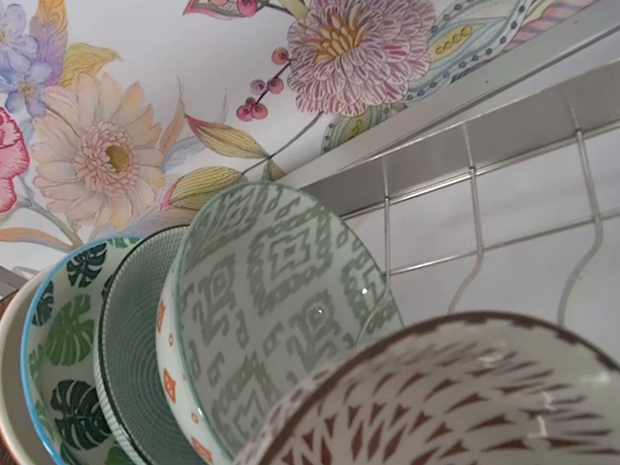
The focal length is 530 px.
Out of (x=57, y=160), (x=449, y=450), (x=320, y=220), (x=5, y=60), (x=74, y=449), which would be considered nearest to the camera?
(x=449, y=450)

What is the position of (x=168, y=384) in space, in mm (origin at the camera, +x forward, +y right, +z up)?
(163, -47, -47)

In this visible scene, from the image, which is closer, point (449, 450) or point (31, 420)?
point (449, 450)

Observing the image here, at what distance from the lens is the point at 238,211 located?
0.683ft

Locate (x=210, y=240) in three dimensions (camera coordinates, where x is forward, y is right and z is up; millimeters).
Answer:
(199, -40, -3)

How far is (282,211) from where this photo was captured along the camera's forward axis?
0.224 m

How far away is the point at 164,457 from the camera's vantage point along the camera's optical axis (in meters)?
0.174

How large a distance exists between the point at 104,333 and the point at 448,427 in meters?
0.119

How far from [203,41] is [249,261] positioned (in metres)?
0.168

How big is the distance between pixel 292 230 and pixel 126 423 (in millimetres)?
104

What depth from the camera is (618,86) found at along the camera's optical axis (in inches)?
8.64

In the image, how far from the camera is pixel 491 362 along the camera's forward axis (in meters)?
0.119

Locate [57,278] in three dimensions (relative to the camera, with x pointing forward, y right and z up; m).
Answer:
(0.213, -0.112, -0.018)

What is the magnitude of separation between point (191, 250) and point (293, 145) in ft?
0.752

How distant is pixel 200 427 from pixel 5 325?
0.117m

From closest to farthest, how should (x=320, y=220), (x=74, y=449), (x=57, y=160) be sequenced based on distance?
1. (x=74, y=449)
2. (x=320, y=220)
3. (x=57, y=160)

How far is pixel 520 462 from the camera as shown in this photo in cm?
13.5

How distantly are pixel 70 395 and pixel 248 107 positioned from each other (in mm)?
230

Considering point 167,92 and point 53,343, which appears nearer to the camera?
point 53,343

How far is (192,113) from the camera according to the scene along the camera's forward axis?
0.368m

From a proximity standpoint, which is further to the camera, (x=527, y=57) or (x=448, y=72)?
(x=448, y=72)

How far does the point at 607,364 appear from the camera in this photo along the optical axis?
0.116 m

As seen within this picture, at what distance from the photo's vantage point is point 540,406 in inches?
4.95
